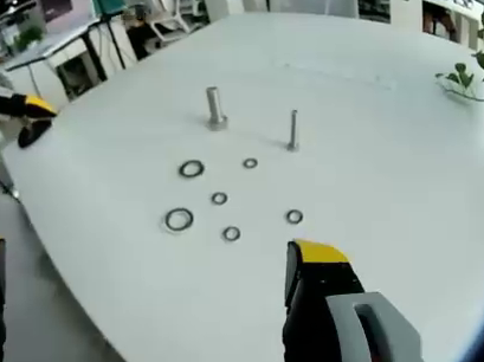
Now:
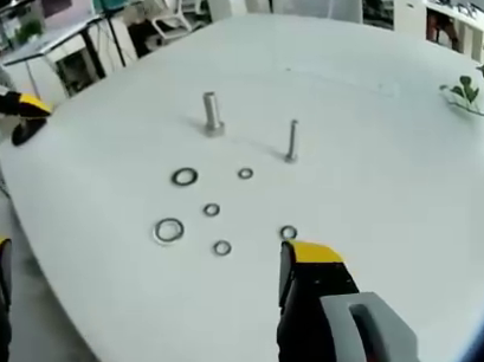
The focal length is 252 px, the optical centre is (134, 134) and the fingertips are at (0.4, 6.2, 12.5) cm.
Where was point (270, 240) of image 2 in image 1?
[277, 226]
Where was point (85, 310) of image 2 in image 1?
[100, 303]
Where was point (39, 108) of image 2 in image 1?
[45, 109]
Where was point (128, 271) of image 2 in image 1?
[139, 261]
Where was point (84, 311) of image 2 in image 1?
[96, 305]
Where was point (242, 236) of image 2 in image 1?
[249, 223]
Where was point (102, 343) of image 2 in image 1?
[118, 335]
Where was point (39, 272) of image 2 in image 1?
[52, 268]
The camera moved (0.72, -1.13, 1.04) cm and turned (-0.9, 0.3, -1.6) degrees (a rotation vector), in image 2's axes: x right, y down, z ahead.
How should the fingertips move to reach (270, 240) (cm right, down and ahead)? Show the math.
In image 1: (277, 226)
Lens distortion: too large to triangulate
Depth ~ 20.4 cm
Right of the camera ~ 13.3 cm
Down from the camera ~ 10.4 cm
Offset = (right, down, depth) - fingertips = (13.3, 10.4, 20.4) - (0.4, 6.2, 12.5) = (12.9, 4.2, 7.9) cm
Between the fingers? no
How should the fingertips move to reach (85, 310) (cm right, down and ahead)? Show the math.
In image 1: (100, 303)
Lens distortion: too large to triangulate
Depth ~ 19.9 cm
Right of the camera ~ -4.7 cm
Down from the camera ~ 17.2 cm
Offset = (right, down, depth) - fingertips = (-4.7, 17.2, 19.9) - (0.4, 6.2, 12.5) = (-5.1, 11.0, 7.4) cm
Between the fingers? no
